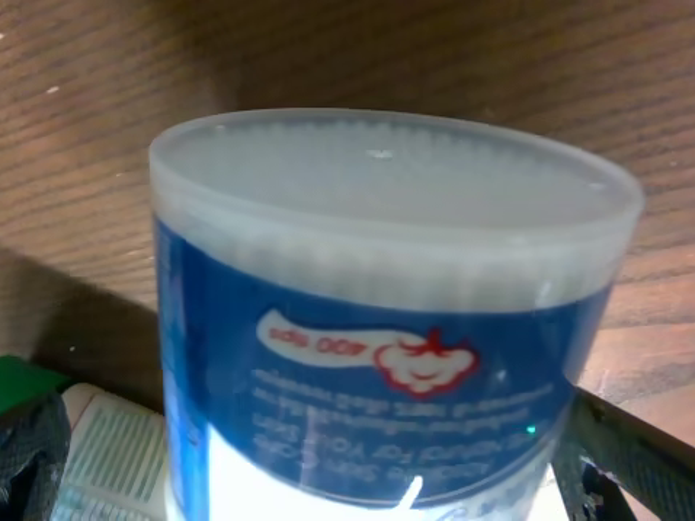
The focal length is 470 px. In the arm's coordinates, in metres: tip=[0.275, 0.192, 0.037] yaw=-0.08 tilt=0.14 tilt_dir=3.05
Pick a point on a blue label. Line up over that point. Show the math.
Blue label: at (365, 396)
Going straight down, the gripper lands at: (297, 430)
Error right in the image: about 0.012 m
Error up in the image: about 0.023 m
Image right, in the arm's axes = (cos(yaw), sin(yaw)) = (cos(-0.08), sin(-0.08)) = (0.997, -0.080)
Image up, in the arm's axes = (-sin(yaw), cos(yaw)) = (0.080, 0.997)
Move = error right * image right + error up * image up = 0.012 * (0.997, -0.080) + 0.023 * (0.080, 0.997) = (0.014, 0.022) m
New position = tip + move = (0.275, 0.192) + (0.014, 0.022) = (0.289, 0.214) m
Distance to move = sqrt(0.014^2 + 0.022^2) = 0.026 m
Lined up before the move (within 0.02 m)? 0.026 >= 0.02, so no
